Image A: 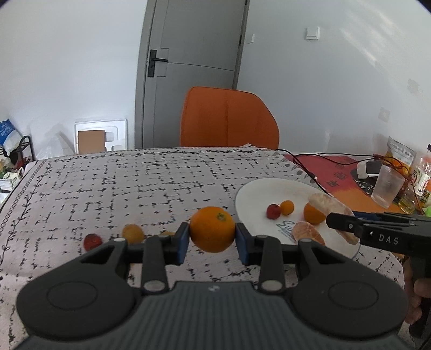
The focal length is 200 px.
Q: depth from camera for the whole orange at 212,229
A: Roughly 0.14 metres.
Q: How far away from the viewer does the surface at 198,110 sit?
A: That's 0.72 metres.
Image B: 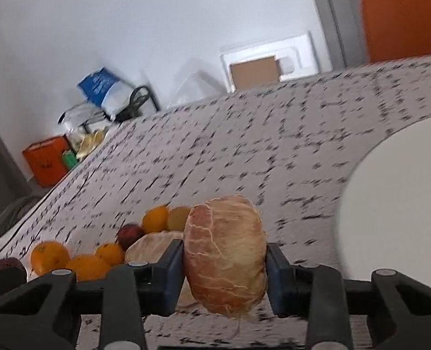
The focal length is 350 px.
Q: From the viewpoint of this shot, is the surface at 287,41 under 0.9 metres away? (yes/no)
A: No.
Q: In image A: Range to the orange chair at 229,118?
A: 0.84 metres from the camera.
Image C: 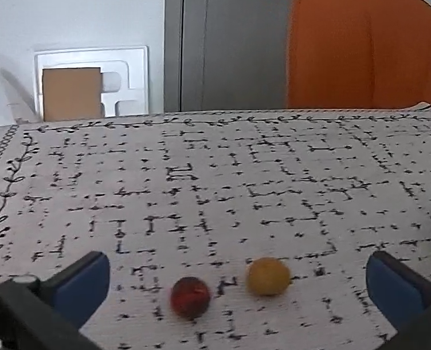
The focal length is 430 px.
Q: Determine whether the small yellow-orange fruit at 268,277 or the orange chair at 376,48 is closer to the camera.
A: Going with the small yellow-orange fruit.
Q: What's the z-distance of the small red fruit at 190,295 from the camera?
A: About 0.25 metres from the camera.
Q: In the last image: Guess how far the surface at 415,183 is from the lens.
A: 0.40 metres.
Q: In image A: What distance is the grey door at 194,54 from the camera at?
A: Estimated at 1.43 metres.
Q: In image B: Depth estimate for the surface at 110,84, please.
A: It's 1.92 metres away.
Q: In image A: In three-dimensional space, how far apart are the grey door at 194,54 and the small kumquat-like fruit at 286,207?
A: That's roughly 1.59 metres.
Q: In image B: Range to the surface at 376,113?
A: About 0.33 metres from the camera.
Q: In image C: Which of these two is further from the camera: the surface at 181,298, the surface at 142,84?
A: The surface at 142,84.
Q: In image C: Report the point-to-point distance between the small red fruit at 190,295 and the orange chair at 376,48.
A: Roughly 0.76 metres.
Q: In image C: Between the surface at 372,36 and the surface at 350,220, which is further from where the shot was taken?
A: the surface at 372,36
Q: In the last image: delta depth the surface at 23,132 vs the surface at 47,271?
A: Close to 0.20 metres.
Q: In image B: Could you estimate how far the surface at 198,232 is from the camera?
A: 0.12 metres, roughly.
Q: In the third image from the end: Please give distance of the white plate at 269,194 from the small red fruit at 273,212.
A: Around 0.05 metres.
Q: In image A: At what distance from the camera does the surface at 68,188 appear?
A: That's 0.29 metres.
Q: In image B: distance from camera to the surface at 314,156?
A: Roughly 0.30 metres.
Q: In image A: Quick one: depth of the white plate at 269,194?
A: The camera is 0.34 metres from the white plate at 269,194.
